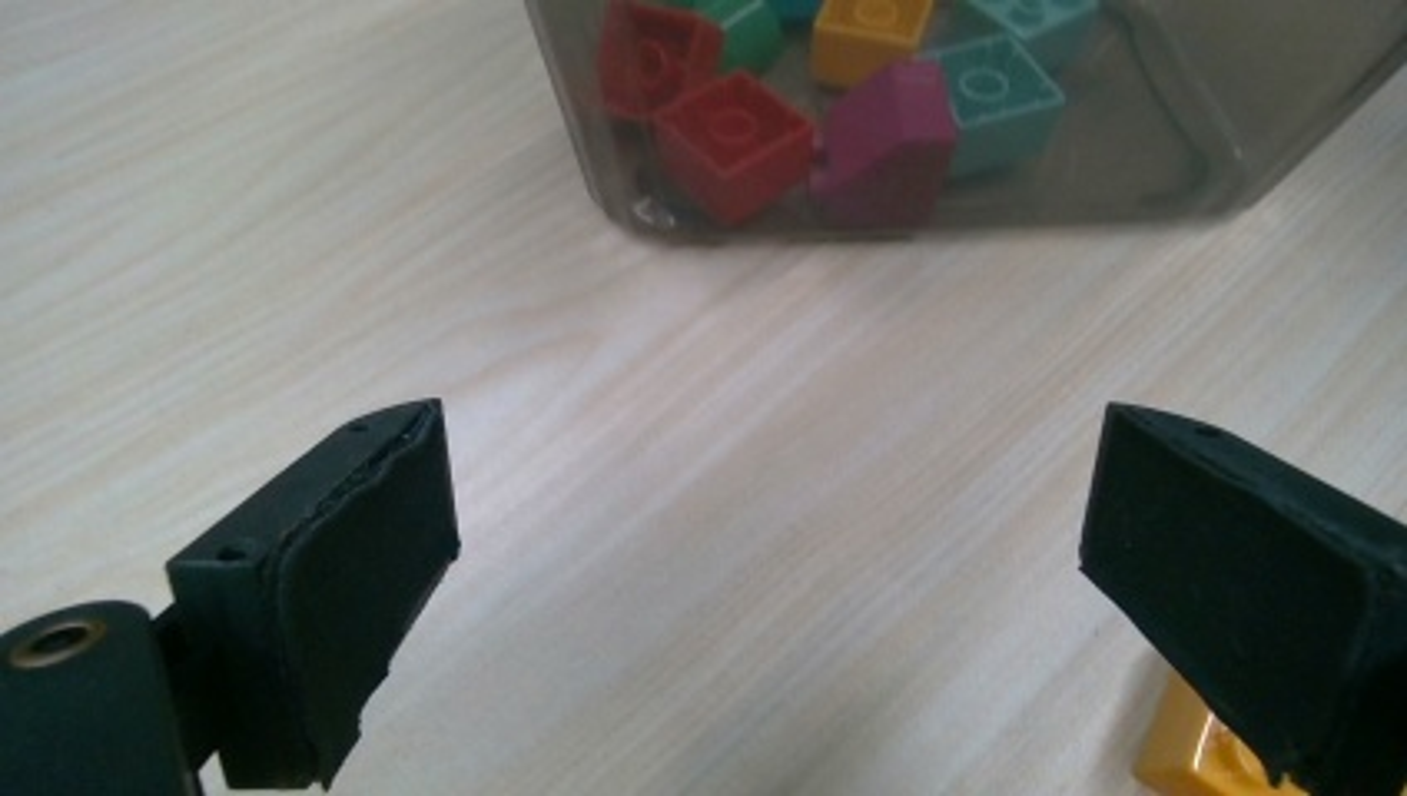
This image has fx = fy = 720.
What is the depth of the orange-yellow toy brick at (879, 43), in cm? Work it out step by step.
Actual span ≈ 2.2 cm
Opposite edges: (814, 43), (920, 43)
Span in pixels = 920 - 814 = 106 px
Depth = focal length × actual span / span in pixels = 720 × 2.2 / 106 = 14.9 cm
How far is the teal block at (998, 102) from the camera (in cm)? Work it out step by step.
Actual span ≈ 2.4 cm
Opposite edges: (953, 108), (1061, 95)
Span in pixels = √((1061 - 953)² + (108 - 95)²) = 109 px
Depth = focal length × actual span / span in pixels = 720 × 2.4 / 109 = 15.9 cm
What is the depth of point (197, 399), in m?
0.189
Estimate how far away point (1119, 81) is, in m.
0.158
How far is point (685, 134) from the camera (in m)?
0.172
